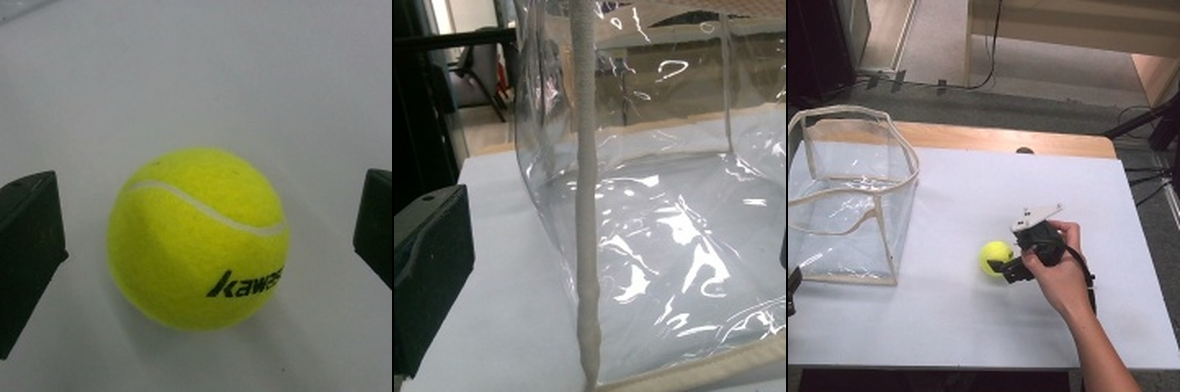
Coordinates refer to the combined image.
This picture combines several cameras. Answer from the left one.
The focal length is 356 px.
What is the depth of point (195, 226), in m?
0.10
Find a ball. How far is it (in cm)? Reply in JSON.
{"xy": [198, 237], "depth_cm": 10.3}
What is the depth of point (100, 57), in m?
0.21
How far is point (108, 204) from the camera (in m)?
0.17
